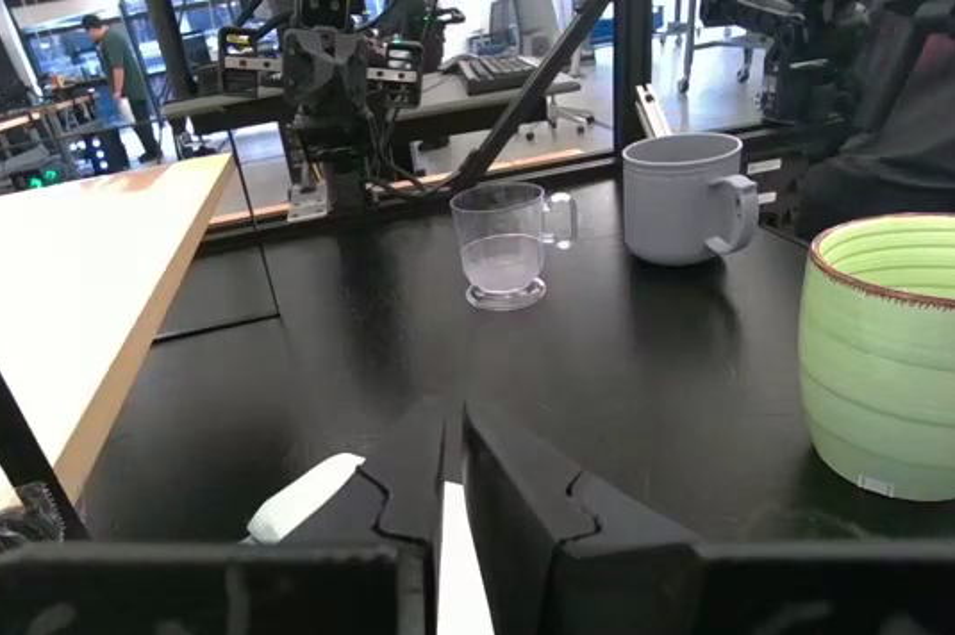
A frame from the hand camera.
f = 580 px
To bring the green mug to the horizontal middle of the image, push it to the left.
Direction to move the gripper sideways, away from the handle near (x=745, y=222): left.
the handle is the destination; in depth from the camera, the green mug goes farther
